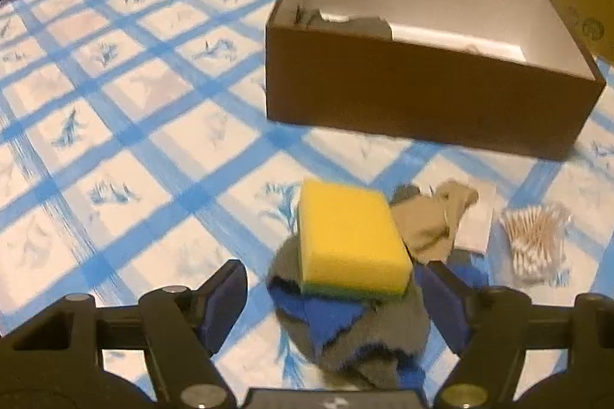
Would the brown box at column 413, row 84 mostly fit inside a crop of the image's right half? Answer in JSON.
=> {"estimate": "yes"}
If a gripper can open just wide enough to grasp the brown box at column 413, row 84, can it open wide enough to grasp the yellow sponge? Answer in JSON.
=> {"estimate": "yes"}
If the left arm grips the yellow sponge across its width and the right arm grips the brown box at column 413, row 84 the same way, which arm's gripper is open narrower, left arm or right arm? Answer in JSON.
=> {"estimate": "left arm"}
